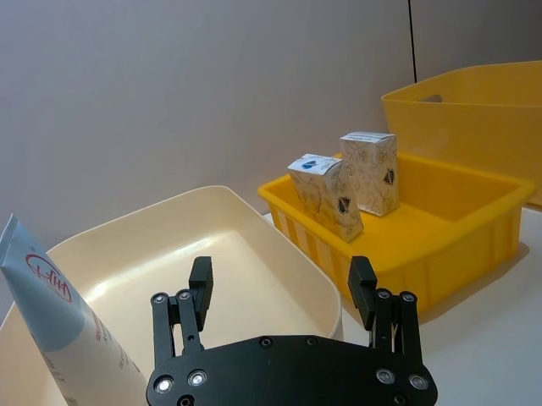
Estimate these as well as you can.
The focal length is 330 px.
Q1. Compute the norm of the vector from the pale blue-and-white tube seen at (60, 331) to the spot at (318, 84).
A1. 450 mm

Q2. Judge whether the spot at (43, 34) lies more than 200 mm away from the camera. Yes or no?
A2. yes

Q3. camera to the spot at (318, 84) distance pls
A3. Its depth is about 503 mm.

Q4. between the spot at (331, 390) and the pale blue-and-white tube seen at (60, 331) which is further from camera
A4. I think the pale blue-and-white tube seen at (60, 331).

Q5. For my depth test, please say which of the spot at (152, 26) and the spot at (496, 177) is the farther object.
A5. I think the spot at (152, 26).

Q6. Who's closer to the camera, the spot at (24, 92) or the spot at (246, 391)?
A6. The spot at (246, 391) is closer to the camera.

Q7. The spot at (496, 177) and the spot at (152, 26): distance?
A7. About 409 mm apart.

